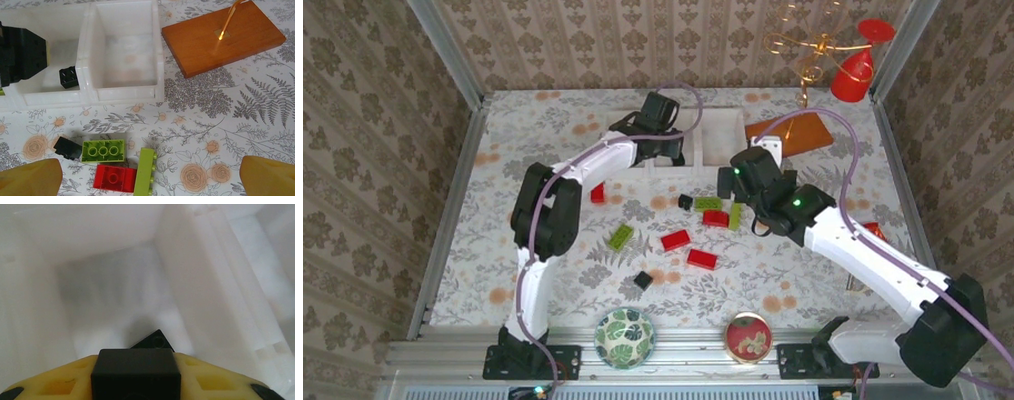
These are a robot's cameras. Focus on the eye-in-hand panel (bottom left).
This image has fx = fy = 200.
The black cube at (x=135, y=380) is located 1.0 in from the end effector's fingertips.
